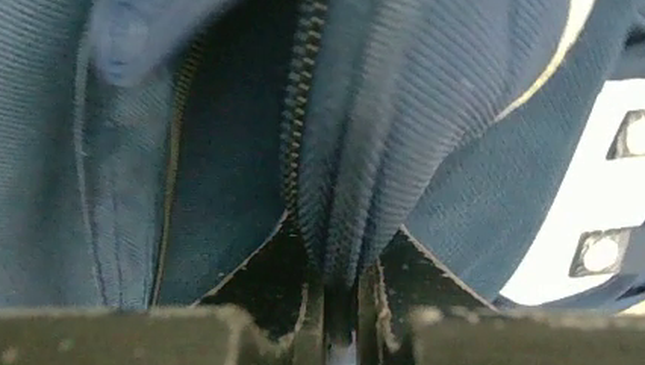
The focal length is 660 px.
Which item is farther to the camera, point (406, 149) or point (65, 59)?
point (65, 59)

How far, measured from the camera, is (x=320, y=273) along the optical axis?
9.4 cm

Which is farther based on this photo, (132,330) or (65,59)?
(65,59)

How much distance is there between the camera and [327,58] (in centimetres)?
9.0

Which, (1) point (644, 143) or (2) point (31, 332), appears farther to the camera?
(1) point (644, 143)

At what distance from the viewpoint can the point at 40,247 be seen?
144 millimetres

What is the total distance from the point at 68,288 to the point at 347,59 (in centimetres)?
9.8

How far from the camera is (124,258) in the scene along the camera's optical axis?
150mm

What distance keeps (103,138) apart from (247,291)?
0.059m

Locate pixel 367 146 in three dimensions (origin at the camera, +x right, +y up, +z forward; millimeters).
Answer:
(6, 5, 92)

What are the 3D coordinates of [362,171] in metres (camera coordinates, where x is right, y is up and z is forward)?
(0.006, 0.002, 0.093)

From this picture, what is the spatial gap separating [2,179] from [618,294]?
252 mm

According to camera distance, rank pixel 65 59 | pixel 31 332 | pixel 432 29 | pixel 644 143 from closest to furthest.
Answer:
pixel 31 332 < pixel 432 29 < pixel 65 59 < pixel 644 143

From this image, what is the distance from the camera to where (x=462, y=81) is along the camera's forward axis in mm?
93

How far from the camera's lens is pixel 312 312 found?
0.254 ft

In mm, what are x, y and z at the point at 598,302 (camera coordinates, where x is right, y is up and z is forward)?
(119, -51, 283)

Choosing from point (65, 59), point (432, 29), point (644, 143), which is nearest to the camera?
point (432, 29)

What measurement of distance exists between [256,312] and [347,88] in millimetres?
32

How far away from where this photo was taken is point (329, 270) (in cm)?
9.5

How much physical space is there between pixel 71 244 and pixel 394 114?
8.8 cm

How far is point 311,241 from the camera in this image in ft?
0.328

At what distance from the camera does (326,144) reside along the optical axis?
0.094 metres
